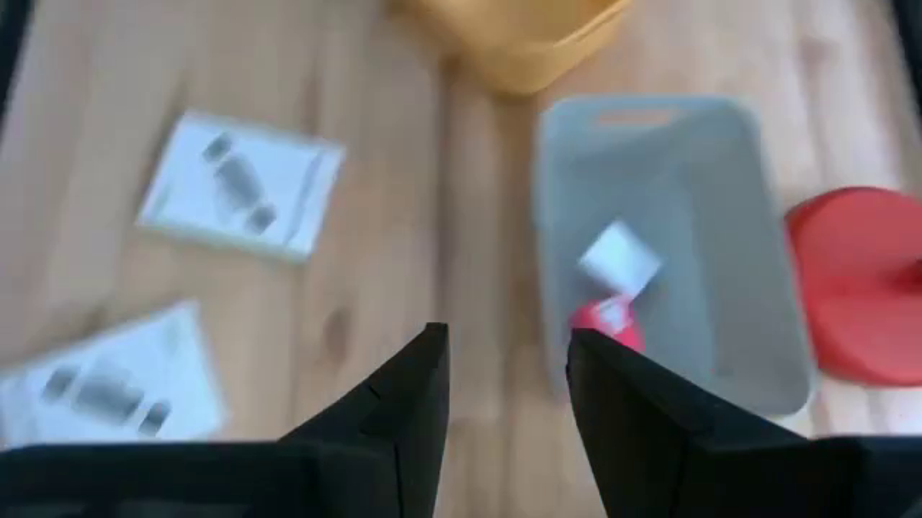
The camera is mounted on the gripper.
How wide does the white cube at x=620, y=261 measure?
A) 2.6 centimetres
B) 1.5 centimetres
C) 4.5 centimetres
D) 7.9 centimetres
C

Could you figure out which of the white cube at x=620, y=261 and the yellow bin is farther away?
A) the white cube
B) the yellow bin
B

